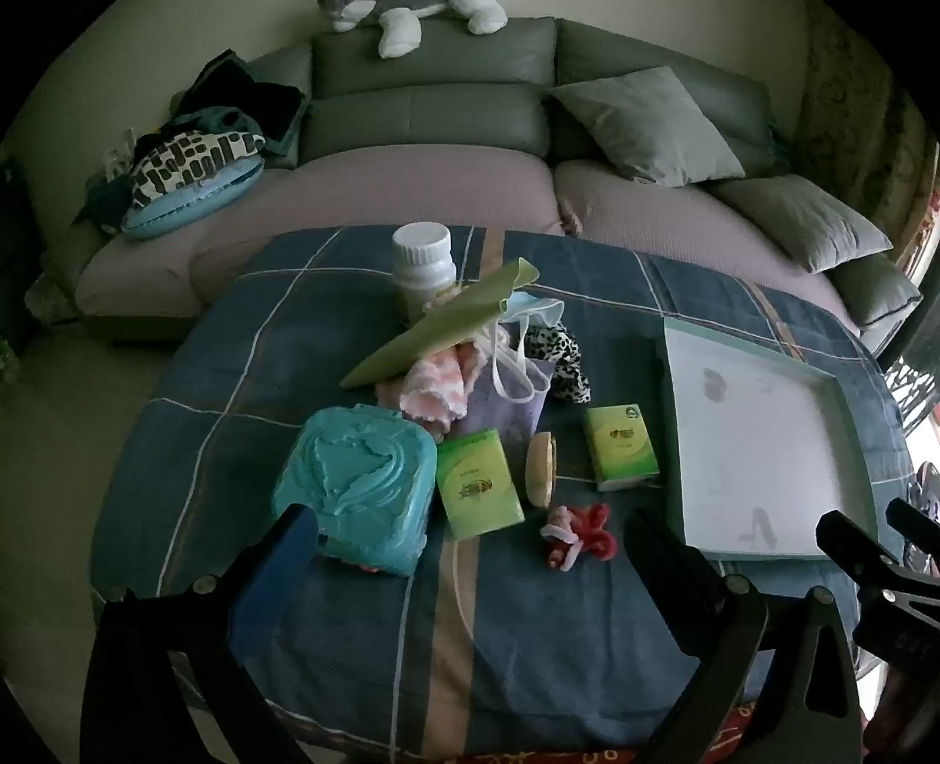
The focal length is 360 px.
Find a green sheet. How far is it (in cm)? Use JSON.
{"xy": [447, 323], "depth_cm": 23.8}
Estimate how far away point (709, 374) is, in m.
0.31
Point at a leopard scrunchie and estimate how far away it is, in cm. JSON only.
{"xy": [564, 355], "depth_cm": 26.7}
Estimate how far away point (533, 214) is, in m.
0.55
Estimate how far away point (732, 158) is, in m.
0.59
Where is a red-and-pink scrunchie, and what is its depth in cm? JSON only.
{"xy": [579, 535], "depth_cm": 21.3}
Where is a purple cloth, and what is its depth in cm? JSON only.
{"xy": [517, 411], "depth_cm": 25.5}
